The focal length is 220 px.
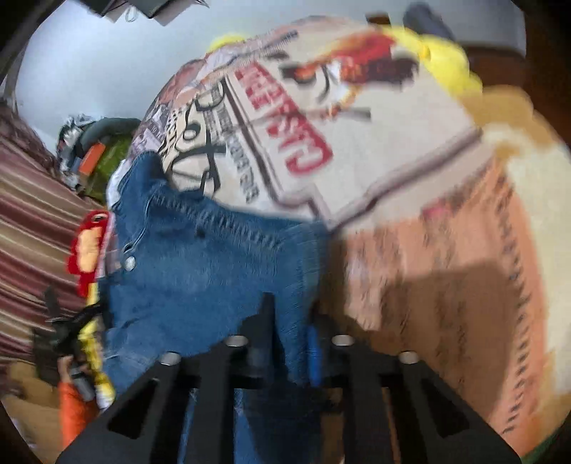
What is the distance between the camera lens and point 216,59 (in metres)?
0.372

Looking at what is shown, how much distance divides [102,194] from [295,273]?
1.839 meters

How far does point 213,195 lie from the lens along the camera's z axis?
188 mm

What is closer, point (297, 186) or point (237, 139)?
point (297, 186)

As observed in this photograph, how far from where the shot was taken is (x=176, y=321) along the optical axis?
16.7cm

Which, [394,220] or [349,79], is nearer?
[394,220]

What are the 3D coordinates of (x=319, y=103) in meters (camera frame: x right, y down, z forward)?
(0.030, -0.130, 0.178)

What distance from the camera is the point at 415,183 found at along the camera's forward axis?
0.119 meters

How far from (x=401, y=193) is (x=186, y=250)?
0.172 meters

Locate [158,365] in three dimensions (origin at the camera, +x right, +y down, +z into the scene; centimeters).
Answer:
(-4.8, 4.6, 6.1)

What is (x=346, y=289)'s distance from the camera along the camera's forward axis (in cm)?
12.4

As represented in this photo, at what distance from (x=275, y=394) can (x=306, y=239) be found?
3.48 inches

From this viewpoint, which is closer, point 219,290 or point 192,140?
point 219,290

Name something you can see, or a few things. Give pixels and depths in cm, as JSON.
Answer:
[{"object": "jeans", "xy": [200, 271], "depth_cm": 16.5}]

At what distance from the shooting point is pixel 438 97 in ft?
0.406

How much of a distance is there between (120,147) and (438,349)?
188.6 cm

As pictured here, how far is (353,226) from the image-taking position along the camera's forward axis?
0.133 m

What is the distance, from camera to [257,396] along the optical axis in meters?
0.096
